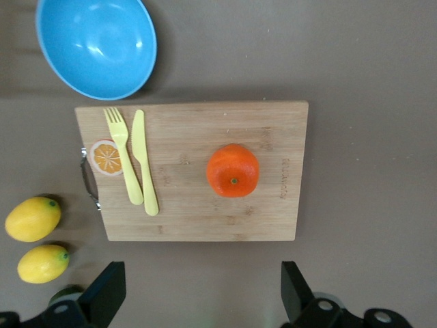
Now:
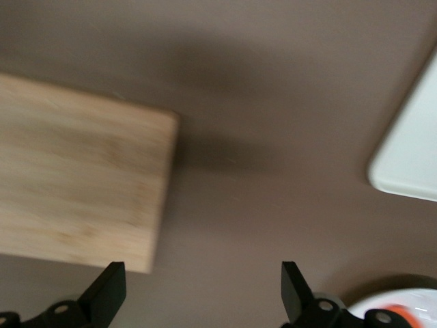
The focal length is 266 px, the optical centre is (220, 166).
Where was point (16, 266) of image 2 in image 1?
[192, 254]
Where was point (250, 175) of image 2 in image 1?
[367, 136]
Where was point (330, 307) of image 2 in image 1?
on the gripper
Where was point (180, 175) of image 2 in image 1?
[312, 149]
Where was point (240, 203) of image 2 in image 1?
[363, 162]
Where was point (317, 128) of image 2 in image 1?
[416, 83]
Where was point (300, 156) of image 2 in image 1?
[406, 110]
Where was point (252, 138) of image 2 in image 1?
[364, 105]
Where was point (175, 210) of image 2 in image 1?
[310, 179]
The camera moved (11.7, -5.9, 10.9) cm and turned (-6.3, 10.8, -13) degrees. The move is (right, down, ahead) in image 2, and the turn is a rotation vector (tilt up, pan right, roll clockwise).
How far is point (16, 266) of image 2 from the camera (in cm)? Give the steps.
Match in image 1: (192, 254)
Lens distortion: small
Without the rotation = (192, 254) rotated by (6.3, -10.8, 13) degrees = (125, 212)
Parallax in x = 125 − 16 = 109 px
Pixels from centre = 125 − 220 = -95 px
Depth = (focal length × move right − pixels from centre × move ahead) ÷ parallax = (266 × 11.7 − (-95) × 10.9) ÷ 109 = (3112.2 − (-1035.5)) ÷ 109 = 4147.7 ÷ 109 = 38.1 cm
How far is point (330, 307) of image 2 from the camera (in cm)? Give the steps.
Match in image 1: it moves with the camera, so can't triangulate
Depth by eye ≈ 10.1 cm
